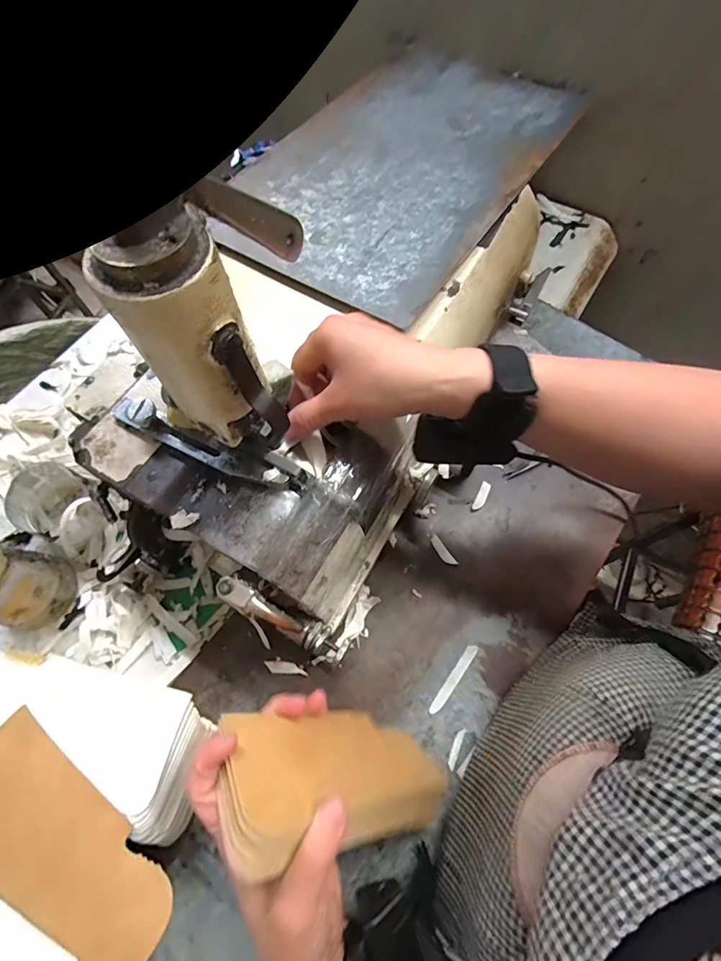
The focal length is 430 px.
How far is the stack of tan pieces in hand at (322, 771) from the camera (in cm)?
28.7
